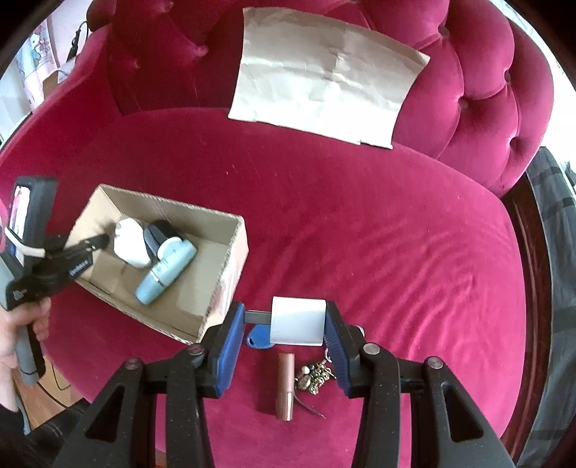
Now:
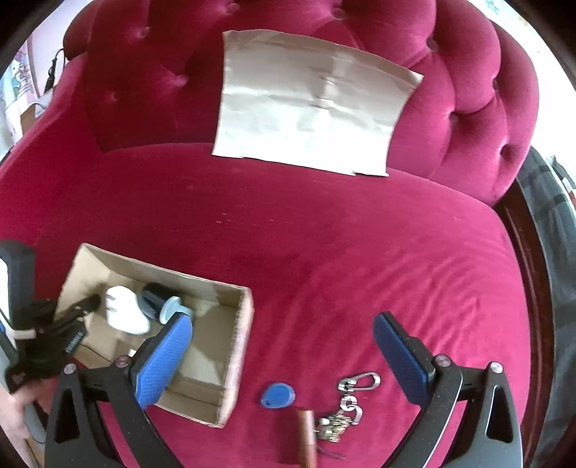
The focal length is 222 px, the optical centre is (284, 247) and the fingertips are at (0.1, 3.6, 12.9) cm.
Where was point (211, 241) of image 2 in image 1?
[218, 189]
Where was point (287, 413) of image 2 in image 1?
[269, 356]
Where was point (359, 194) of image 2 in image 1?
[362, 160]
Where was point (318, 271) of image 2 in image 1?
[315, 221]
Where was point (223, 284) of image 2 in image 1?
[221, 215]
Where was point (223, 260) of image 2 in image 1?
[226, 205]
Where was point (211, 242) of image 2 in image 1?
[218, 189]
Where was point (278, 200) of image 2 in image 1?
[284, 158]
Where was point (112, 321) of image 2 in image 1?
[116, 248]
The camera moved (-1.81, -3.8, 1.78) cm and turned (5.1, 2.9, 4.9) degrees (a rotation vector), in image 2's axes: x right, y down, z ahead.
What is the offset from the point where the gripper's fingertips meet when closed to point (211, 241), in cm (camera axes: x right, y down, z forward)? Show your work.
Match in image 1: (218, 189)
Lens distortion: too large to triangulate
Estimated depth ≈ 26.5 cm
Right of the camera ≈ -9.1 cm
Down from the camera ≈ -0.8 cm
Offset = (right, down, depth) - fingertips = (-9.1, -0.8, 26.5) - (0.1, 3.6, 12.9) = (-9.2, -4.4, 13.6) cm
Is that point where the fingertips would close? no
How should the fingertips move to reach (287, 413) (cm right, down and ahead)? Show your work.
Match in image 1: (269, 356)
Lens distortion: too large to triangulate
Estimated depth ≈ 17.9 cm
Right of the camera ≈ 0.3 cm
Down from the camera ≈ 17.0 cm
Offset = (right, down, depth) - fingertips = (0.3, 17.0, 17.9) - (0.1, 3.6, 12.9) = (0.2, 13.4, 5.0) cm
Is that point where the fingertips would close? no
